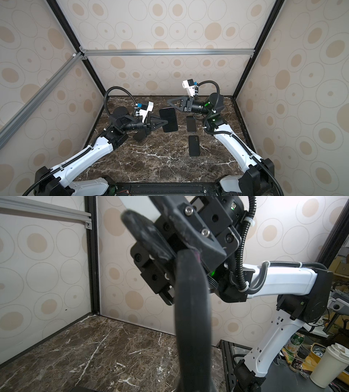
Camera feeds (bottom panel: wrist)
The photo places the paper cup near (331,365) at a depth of 61.5 cm.
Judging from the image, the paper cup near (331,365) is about 20.5 cm long.
